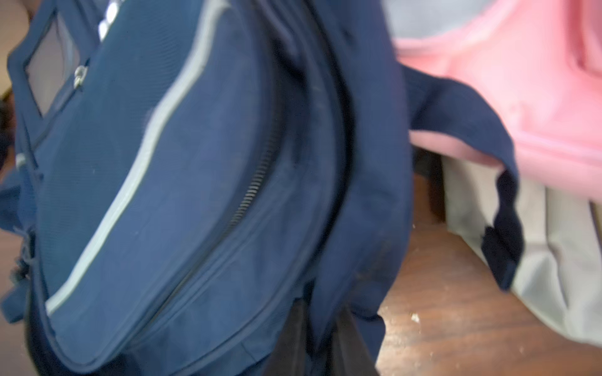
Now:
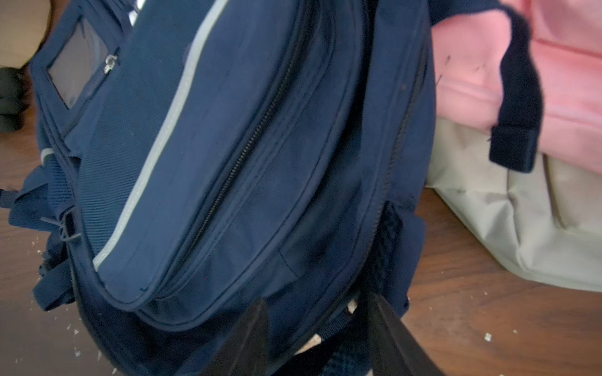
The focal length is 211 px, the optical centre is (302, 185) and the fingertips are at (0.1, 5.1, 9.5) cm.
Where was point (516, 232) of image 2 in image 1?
[562, 293]
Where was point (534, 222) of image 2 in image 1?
[584, 280]
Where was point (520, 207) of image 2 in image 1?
[566, 261]
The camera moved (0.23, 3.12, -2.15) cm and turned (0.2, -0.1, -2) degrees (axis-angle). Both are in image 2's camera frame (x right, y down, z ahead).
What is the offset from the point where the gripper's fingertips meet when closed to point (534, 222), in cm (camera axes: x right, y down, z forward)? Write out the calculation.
Match in image 1: (584, 280)
Lens distortion: small
Without the rotation = (584, 280) rotated by (-0.2, 0.1, 2) degrees = (582, 291)
Disparity in y = 291 − 222 = 69 px
Pixels from centre = 291 − 185 = 106 px
Depth = (focal length × move down − pixels from centre × move ahead) / disparity = (211 × 3.12 − 106 × (-2.15)) / 69 = (658.32 − (-227.9)) / 69 = 886.22 / 69 = 12.8 cm
Right of the camera ≈ 14.2 cm
Down from the camera ≈ 2.1 cm
Offset = (right, down, depth) − fingertips = (14.2, 2.1, 12.8) − (0.1, 5.1, 9.5) = (14.1, -3.0, 3.3) cm
Would the fingertips close on that exact spot? no
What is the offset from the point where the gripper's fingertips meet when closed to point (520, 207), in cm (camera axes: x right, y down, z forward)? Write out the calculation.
Match in image 1: (566, 261)
Lens distortion: small
Without the rotation = (566, 261) rotated by (-0.2, 0.1, 2) degrees = (564, 271)
Disparity in y = 271 − 207 = 64 px
Pixels from centre = 271 − 185 = 86 px
Depth = (focal length × move down − pixels from centre × move ahead) / disparity = (211 × 3.12 − 86 × (-2.15)) / 64 = (658.32 − (-184.9)) / 64 = 843.22 / 64 = 13.2 cm
Right of the camera = (x − centre x) × depth / focal length = (520 − 302) × 13.2 / 211 = 13.6 cm
Down from the camera = (y − centre y) × depth / focal length = (207 − 185) × 13.2 / 211 = 1.4 cm
Offset = (right, down, depth) − fingertips = (13.6, 1.4, 13.2) − (0.1, 5.1, 9.5) = (13.5, -3.7, 3.7) cm
Would the fingertips close on that exact spot? no
